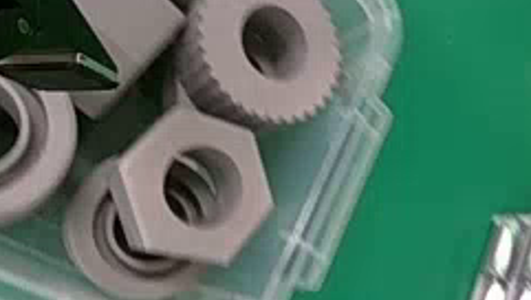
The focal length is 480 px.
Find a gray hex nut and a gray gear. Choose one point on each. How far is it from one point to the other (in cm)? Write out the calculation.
Gray hex nut: pixel (190, 135), depth: about 28.4 cm
Gray gear: pixel (261, 51), depth: about 36.1 cm
Gap across the image: about 8.2 cm
Depth gap = 36.1 - 28.4 = 7.7 cm
Straight-line distance = sqrt(gap across the image^2 + depth gap^2) = sqrt(8.2^2 + 7.7^2) = 11.2 cm
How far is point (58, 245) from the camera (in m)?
0.332
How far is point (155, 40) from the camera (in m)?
0.287
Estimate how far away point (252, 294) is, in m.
0.284
